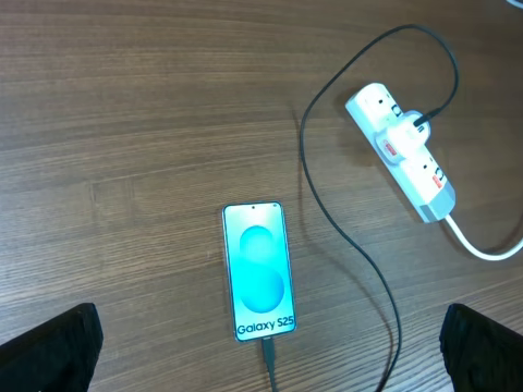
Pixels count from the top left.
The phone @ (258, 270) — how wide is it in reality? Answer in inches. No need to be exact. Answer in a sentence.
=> The real width of the phone @ (258, 270) is roughly 3 in.
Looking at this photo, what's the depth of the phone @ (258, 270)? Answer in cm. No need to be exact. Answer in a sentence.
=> In this image, the depth of the phone @ (258, 270) is roughly 39 cm.
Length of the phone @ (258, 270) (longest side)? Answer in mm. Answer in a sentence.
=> The object referred to as the phone @ (258, 270) is roughly 144 mm long.
